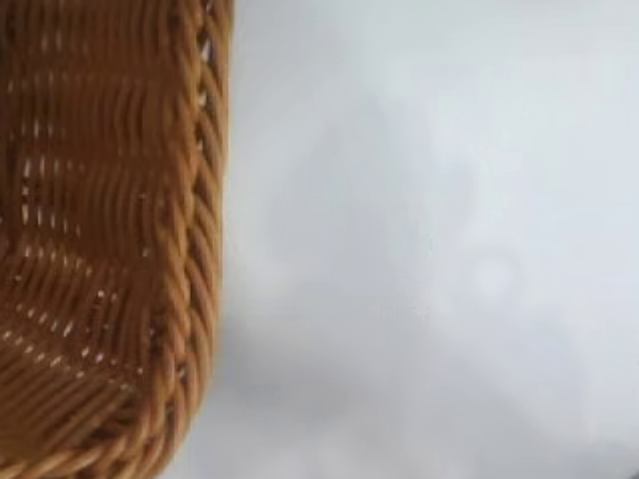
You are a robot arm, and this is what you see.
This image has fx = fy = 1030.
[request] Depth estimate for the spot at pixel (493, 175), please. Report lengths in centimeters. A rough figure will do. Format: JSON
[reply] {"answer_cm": 45}
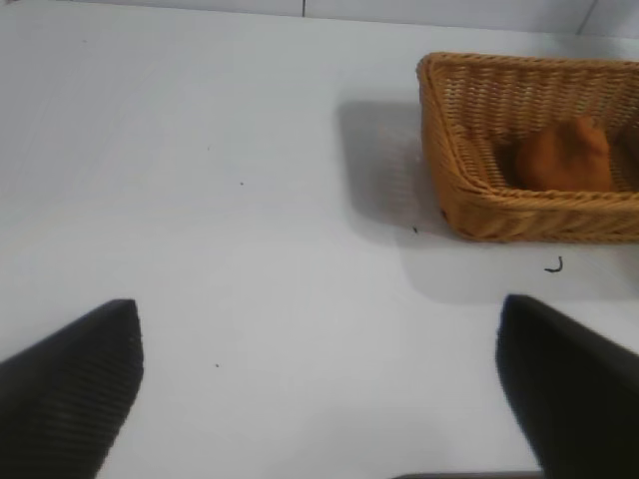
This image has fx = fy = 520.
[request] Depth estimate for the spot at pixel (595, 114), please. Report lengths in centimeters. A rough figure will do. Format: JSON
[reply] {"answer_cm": 56}
